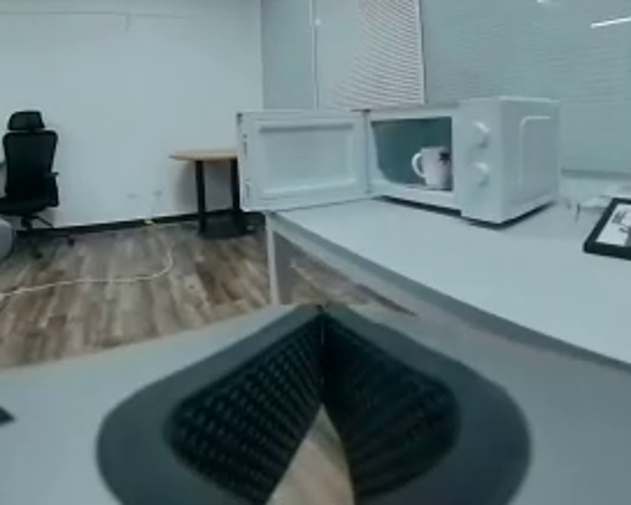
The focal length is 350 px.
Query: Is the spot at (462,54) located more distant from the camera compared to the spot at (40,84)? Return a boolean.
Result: false
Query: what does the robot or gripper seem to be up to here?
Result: it looks like it's either putting something into the microwave or taking something out of it.
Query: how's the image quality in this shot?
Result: the room is evenly lit, but the picture is a bit soft and low in detail.
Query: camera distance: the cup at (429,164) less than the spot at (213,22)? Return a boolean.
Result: true
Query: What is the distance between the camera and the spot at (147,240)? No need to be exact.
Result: Somewhere near 3.0 m.
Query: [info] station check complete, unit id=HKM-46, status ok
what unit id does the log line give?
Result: the unit id is HKM-46.
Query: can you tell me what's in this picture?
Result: a dark gripper points toward a white table with an open white microwave holding a mug, in a room with a wood-look floor, a black office chair and a small wooden-topped table.
